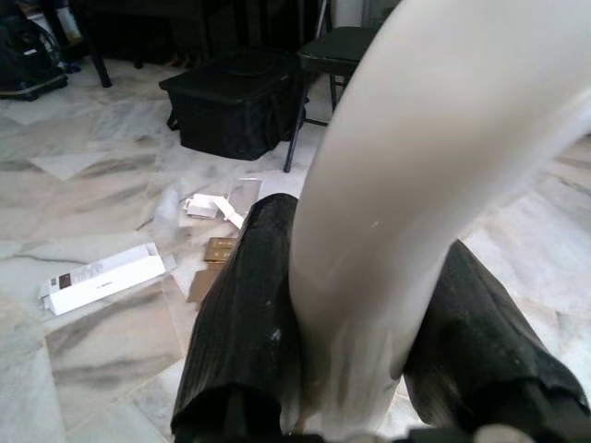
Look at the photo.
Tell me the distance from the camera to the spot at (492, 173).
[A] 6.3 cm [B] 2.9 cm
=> A
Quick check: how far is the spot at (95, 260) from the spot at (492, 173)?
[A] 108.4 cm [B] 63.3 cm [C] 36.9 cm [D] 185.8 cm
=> A
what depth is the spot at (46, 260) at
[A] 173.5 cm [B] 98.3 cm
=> B
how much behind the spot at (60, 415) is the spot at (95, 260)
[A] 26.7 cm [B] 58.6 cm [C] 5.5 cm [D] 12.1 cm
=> A
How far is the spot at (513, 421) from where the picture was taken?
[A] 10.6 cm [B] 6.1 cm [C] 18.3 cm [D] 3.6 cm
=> B
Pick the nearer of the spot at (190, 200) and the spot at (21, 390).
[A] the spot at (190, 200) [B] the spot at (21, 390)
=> B
